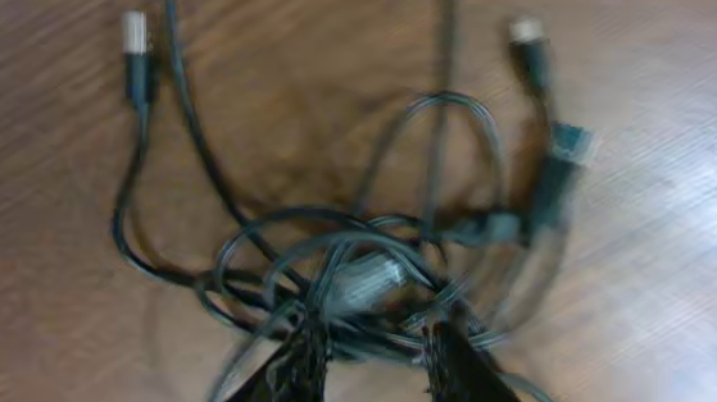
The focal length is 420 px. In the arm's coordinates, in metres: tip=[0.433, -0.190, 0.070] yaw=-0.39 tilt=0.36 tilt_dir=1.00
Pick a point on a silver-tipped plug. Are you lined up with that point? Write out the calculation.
Silver-tipped plug: at (134, 22)
Going straight down, the gripper lands at: (373, 263)
Error right in the image ≈ -0.084 m
Error up in the image ≈ 0.088 m
Image right, in the arm's axes = (cos(yaw), sin(yaw)) = (cos(-0.39), sin(-0.39)) = (0.925, -0.380)
Image up, in the arm's axes = (-sin(yaw), cos(yaw)) = (0.380, 0.925)
Move = error right × image right + error up × image up = -0.084 × (0.925, -0.380) + 0.088 × (0.380, 0.925) = (-0.044, 0.113) m
New position = tip + move = (0.433, -0.190) + (-0.044, 0.113) = (0.389, -0.077) m
Distance to move = √((-0.044)² + 0.113²) = 0.121 m
Lined up (within 0.02 m)? 0.121 ≥ 0.02, so no
